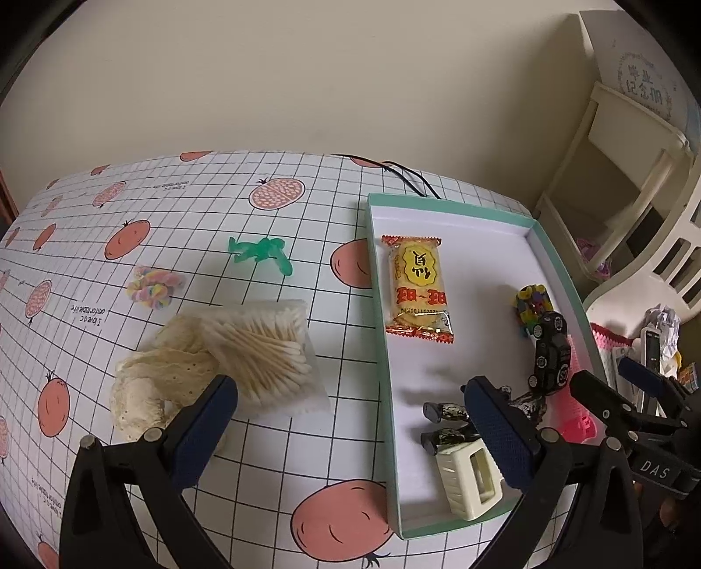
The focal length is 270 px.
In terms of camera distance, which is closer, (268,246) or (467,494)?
(467,494)

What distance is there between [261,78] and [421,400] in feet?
1.611

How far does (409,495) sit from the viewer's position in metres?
0.143

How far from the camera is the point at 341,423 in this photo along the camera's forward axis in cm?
17.0

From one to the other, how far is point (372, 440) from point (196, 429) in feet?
0.420

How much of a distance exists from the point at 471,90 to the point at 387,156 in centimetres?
19.5

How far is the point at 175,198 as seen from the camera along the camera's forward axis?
283 millimetres

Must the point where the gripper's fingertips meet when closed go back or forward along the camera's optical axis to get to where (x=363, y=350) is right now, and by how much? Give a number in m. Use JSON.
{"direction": "forward", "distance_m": 0.071}

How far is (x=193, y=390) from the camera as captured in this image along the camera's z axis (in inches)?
5.42

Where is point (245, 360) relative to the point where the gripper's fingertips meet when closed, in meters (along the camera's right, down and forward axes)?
(-0.063, 0.001, 0.021)

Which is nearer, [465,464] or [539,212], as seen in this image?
[465,464]

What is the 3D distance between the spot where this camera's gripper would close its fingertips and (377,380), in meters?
0.067

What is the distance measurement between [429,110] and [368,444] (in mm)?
453

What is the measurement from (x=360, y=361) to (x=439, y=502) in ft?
0.401

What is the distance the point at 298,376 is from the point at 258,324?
4.4cm

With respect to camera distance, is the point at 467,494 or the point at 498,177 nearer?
the point at 467,494

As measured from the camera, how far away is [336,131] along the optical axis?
389mm

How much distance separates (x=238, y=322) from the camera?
0.165 m

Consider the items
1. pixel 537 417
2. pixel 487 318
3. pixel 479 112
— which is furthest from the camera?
pixel 479 112

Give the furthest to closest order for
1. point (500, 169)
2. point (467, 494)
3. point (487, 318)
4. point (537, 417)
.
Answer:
1. point (500, 169)
2. point (487, 318)
3. point (537, 417)
4. point (467, 494)

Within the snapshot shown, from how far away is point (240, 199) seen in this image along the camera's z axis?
286 millimetres

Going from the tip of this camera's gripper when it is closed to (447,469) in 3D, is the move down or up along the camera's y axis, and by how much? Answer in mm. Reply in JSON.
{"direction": "down", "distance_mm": 73}

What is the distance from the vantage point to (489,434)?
80 millimetres

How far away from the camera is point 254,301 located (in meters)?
0.215

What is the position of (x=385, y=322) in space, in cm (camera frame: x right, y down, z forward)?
(2.6, 1.6, 19.8)

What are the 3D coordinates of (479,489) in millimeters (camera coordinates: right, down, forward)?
(87, 126, 133)

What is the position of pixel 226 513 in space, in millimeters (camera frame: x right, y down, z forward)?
(-81, 140, 123)
